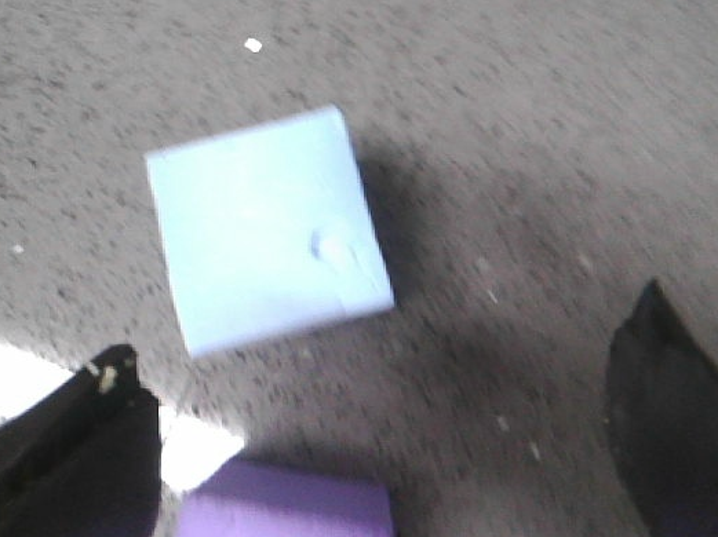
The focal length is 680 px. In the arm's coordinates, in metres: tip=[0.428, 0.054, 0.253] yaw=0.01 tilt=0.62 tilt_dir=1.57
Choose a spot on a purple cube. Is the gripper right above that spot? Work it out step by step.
Purple cube: pixel (255, 507)
Going straight down, the gripper lands at: (377, 387)
Error right in the picture ≈ -0.033 m
Error up in the picture ≈ -0.030 m
Picture right, in the arm's axes = (cos(yaw), sin(yaw)) = (cos(0.01), sin(0.01)) = (1.000, 0.010)
Picture up, in the arm's axes = (-sin(yaw), cos(yaw)) = (-0.010, 1.000)
Move = error right · picture right + error up · picture up = -0.033 · (1.000, 0.010) + (-0.030) · (-0.010, 1.000) = (-0.033, -0.030) m
Target = tip + move = (0.428, 0.054) + (-0.033, -0.030) = (0.395, 0.024) m
Distance to move = √((-0.033)² + (-0.030)²) = 0.045 m
Lined up (within 0.02 m)? 0.045 ≥ 0.02, so no
